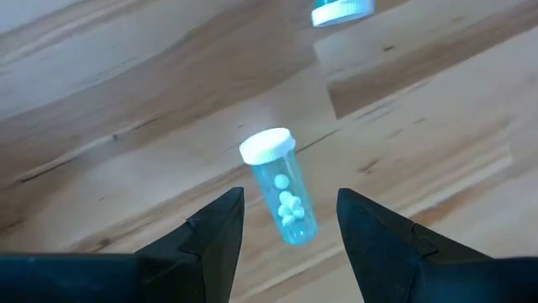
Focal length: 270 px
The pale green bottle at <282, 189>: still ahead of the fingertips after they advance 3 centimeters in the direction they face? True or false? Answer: True.
